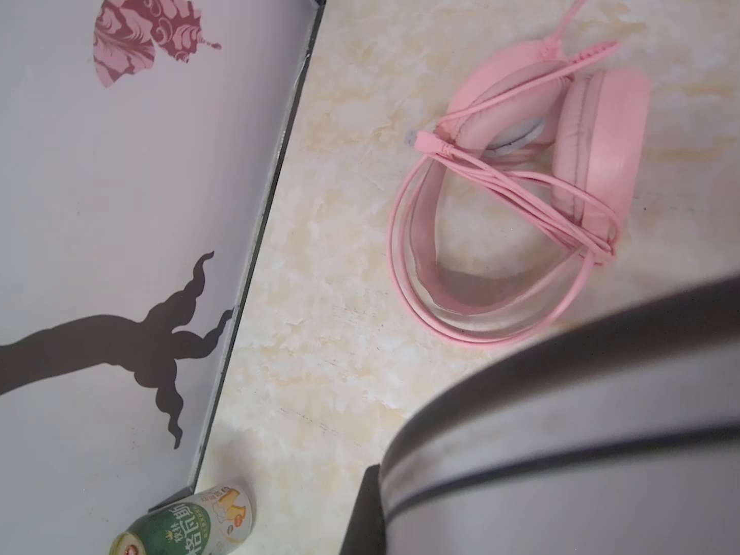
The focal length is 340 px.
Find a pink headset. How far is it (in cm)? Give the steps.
Location: (527, 105)
Opposite edges: (449, 106), (603, 264)
Size in pixels = sqrt((603 - 449)**2 + (264 - 106)**2) = 221 px
Real size ~ 15.6 cm
Depth = focal length * real size / size in pixels = 340 * 15.6 / 221 = 24.0 cm
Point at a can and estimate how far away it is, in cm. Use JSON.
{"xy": [184, 536], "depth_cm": 31.0}
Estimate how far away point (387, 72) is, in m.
0.396
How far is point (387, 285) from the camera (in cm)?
35.7
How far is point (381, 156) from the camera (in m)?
0.383
